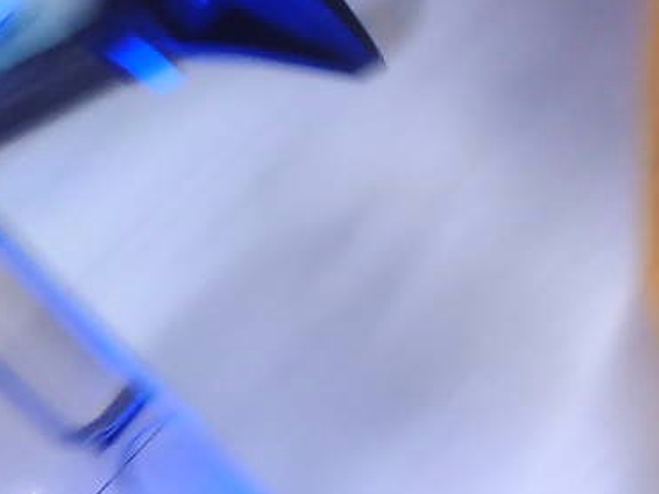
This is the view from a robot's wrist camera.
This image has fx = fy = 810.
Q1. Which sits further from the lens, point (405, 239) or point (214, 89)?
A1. point (214, 89)

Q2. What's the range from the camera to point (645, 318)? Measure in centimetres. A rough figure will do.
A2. 27 centimeters

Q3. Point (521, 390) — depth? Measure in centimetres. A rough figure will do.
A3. 27 centimeters

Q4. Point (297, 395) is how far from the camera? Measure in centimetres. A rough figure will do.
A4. 29 centimeters

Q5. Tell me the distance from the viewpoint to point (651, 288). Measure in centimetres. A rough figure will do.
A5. 27 centimeters

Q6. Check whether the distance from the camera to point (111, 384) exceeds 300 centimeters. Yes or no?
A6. no

